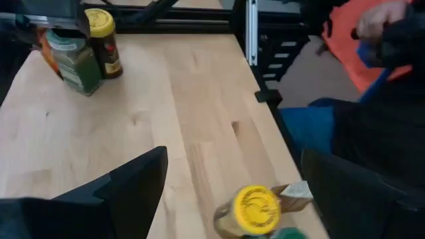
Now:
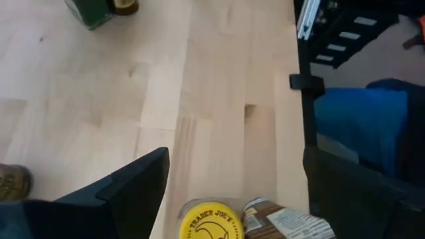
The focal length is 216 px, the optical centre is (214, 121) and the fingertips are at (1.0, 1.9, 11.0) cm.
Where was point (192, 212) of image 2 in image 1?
[239, 194]
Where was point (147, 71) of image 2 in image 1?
[148, 117]
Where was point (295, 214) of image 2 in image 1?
[297, 186]
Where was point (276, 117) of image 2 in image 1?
[256, 125]
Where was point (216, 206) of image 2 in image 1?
[253, 186]
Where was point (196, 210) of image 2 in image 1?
[242, 193]
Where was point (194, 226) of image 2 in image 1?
[245, 203]
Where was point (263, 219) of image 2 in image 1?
[279, 196]
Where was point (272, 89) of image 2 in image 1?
[246, 106]
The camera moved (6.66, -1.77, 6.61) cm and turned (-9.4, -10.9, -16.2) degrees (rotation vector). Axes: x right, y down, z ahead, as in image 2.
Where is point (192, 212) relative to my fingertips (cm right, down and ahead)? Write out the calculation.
Same point in image 1: (239, 194)
Lens distortion: small
With the camera's turn undone = (239, 194) rotated by (9.4, 10.9, 16.2) degrees = (263, 168)
Shift in x = 263 - 192 = 71 px
Pixels from centre = 263 - 214 = 49 px
Depth = (focal length * move right - pixels from centre * move ahead) / shift = (216 * 6.66 - 49 * 6.61) / 71 = (1438.56 - 323.89) / 71 = 1114.67 / 71 = 15.7 cm
Right of the camera = (x - centre x) * depth / focal length = (192 - 214) * 15.7 / 216 = -1.6 cm
Down from the camera = (y - centre y) * depth / focal length = (212 - 121) * 15.7 / 216 = 6.6 cm
Offset = (right, down, depth) - fingertips = (-1.6, 6.6, 15.7) - (1.0, 1.9, 11.0) = (-2.6, 4.7, 4.7) cm
Between the fingers? no
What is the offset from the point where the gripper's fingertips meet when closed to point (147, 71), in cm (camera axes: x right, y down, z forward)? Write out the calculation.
Same point in image 1: (148, 117)
Lens distortion: small
With the camera's turn undone = (148, 117) rotated by (9.4, 10.9, 16.2) degrees = (198, 70)
Shift in x = 198 - 147 = 51 px
Pixels from centre = 198 - 214 = -16 px
Depth = (focal length * move right - pixels from centre * move ahead) / shift = (216 * 6.66 - (-16) * 6.61) / 51 = (1438.56 - (-105.76)) / 51 = 1544.32 / 51 = 30.3 cm
Right of the camera = (x - centre x) * depth / focal length = (147 - 214) * 30.3 / 216 = -9.4 cm
Down from the camera = (y - centre y) * depth / focal length = (71 - 121) * 30.3 / 216 = -7.0 cm
Offset = (right, down, depth) - fingertips = (-9.4, -7.0, 30.3) - (1.0, 1.9, 11.0) = (-10.4, -8.9, 19.3) cm
Between the fingers? no
